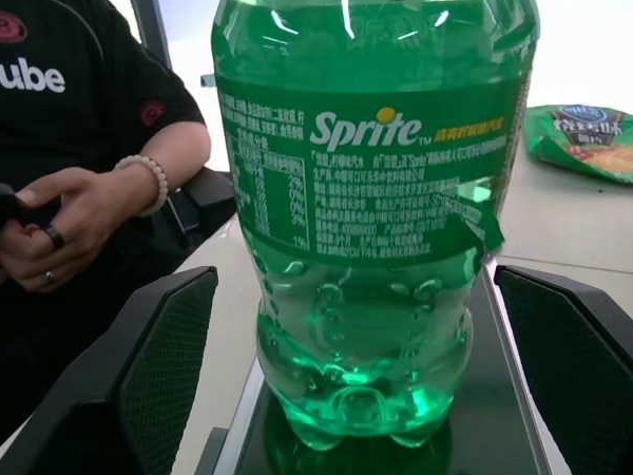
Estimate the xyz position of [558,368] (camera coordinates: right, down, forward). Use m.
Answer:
(0.045, 0.025, 0.077)

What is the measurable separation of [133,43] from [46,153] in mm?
236

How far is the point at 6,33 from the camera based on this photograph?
1.613ft

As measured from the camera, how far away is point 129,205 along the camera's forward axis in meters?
0.490

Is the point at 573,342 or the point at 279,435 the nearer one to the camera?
the point at 573,342

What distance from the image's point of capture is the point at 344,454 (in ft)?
0.400

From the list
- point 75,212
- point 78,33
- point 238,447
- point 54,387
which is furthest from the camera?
point 78,33

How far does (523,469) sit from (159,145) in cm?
61.5

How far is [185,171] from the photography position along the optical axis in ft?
2.062

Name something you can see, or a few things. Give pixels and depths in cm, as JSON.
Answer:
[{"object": "green bottle", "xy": [375, 226], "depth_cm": 7.4}]

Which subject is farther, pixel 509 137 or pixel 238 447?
pixel 238 447

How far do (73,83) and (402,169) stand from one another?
63.2 centimetres

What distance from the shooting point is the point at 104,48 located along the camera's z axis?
612 mm

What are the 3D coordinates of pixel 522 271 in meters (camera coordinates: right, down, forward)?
(0.045, 0.008, 0.091)

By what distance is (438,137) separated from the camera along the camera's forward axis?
6.7 cm

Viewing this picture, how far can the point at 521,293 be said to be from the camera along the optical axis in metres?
0.089

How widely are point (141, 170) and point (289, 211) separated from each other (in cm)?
49.6

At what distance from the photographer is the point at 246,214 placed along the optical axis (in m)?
0.086
